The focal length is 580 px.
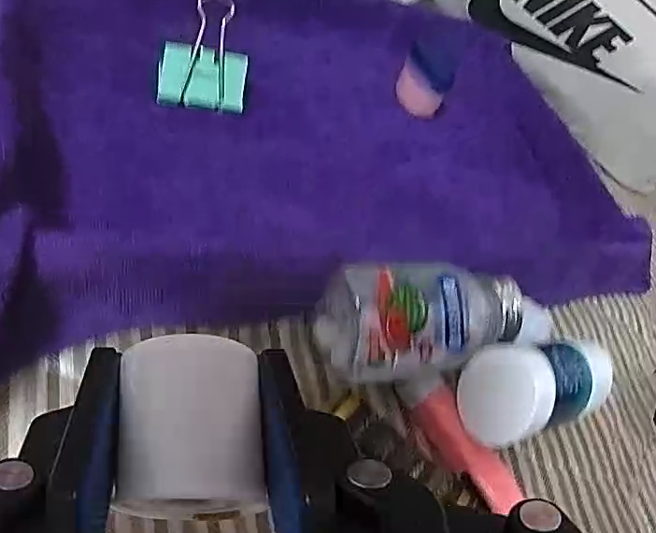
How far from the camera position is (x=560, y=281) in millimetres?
269

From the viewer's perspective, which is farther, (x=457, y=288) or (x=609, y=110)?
(x=609, y=110)

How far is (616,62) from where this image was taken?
0.365m

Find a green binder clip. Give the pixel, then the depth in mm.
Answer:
[203,70], 253 mm

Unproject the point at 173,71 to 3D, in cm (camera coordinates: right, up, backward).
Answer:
(-6.9, 9.0, -24.7)

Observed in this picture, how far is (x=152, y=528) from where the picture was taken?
15.0 cm

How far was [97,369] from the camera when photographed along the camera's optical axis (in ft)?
0.334

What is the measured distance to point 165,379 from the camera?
0.323 ft

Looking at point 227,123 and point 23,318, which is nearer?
point 23,318

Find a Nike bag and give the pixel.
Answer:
[579, 30]

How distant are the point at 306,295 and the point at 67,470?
130mm

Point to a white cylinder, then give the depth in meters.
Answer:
[187,427], 0.094 meters

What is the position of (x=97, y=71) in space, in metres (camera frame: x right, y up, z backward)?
(-0.106, 0.093, -0.244)

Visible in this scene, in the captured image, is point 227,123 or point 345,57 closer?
point 227,123

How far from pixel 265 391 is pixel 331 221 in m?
0.150

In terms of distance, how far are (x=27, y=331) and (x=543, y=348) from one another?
0.179 metres

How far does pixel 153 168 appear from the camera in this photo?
22.5 cm

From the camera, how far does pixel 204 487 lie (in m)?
0.091

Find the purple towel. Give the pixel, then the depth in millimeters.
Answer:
(243, 187), 240 millimeters

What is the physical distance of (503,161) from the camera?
1.125 ft

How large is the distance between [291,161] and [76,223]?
0.106 metres
